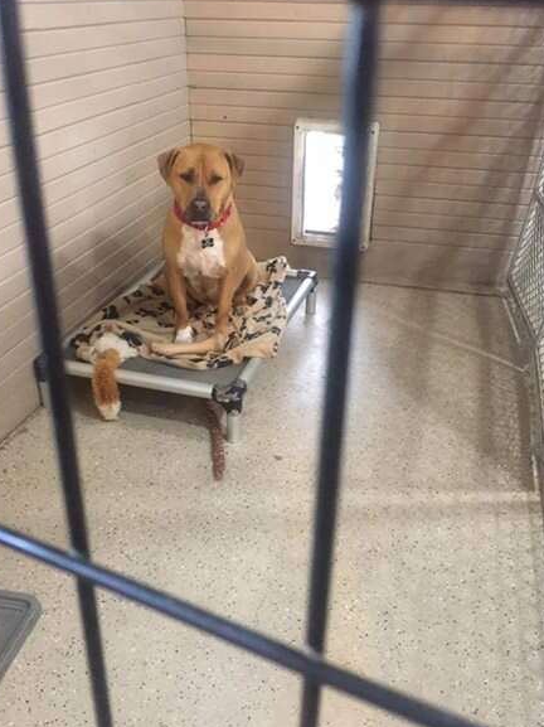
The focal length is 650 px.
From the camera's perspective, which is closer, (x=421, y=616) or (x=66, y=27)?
(x=421, y=616)

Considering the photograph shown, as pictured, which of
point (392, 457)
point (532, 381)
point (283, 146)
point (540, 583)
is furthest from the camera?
point (283, 146)

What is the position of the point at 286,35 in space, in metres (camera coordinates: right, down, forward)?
(0.06, -1.47, 2.95)

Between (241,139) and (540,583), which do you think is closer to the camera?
(540,583)

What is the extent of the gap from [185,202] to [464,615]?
5.05 ft

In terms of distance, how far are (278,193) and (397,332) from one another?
3.15 ft

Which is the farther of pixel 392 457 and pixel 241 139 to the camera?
pixel 241 139

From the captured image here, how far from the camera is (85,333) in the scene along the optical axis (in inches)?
92.3

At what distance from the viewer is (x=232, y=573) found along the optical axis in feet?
5.45

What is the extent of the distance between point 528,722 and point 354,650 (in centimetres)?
38

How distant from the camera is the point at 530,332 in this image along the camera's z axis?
271 cm

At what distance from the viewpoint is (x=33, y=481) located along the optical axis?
1934mm

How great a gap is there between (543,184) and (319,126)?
1.04 metres

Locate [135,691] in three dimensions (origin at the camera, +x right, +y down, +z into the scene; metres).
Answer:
(-0.29, 0.70, 1.38)

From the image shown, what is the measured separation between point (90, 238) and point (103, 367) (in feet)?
2.07

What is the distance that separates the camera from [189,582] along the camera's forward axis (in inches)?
64.3

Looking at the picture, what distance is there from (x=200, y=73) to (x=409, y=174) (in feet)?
3.62

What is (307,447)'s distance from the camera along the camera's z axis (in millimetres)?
2151

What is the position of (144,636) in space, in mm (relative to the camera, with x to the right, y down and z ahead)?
(-293, 626, 1492)

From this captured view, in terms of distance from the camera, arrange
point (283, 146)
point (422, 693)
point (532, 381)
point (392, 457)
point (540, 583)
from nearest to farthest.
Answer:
1. point (422, 693)
2. point (540, 583)
3. point (392, 457)
4. point (532, 381)
5. point (283, 146)

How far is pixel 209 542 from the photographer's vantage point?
5.75 ft

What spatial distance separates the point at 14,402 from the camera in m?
2.15

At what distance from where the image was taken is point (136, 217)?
9.30 feet
